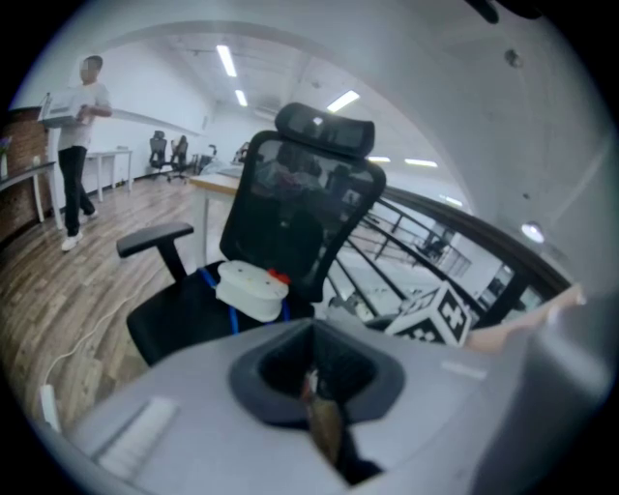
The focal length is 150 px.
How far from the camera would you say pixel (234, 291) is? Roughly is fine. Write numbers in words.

Three hundred ninety-two millimetres

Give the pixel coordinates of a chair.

(289, 213)

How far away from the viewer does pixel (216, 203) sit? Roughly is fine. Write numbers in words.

Two thousand two hundred sixty-seven millimetres

